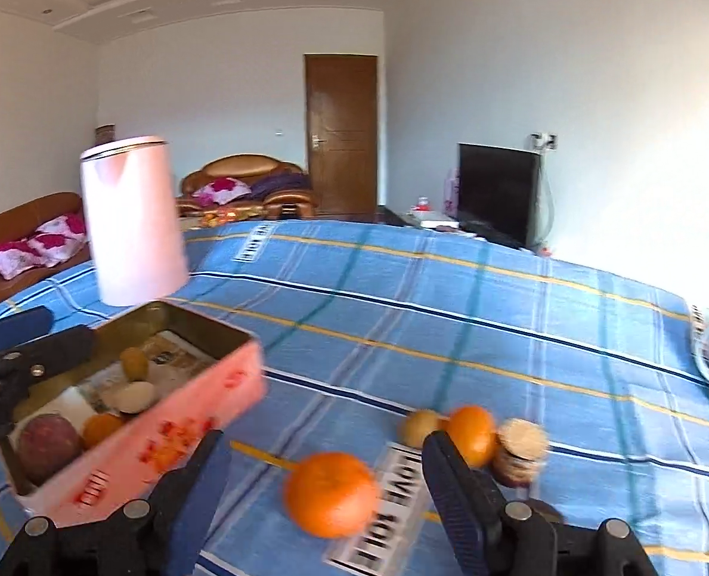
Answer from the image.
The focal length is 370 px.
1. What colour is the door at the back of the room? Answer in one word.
Brown
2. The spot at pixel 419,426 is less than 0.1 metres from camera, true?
no
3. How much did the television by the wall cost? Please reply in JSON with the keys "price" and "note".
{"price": null, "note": "The photo can't show what the television cost."}
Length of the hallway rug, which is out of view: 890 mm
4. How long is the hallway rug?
The hallway rug is 890 mm long.
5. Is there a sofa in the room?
Yes, there is.
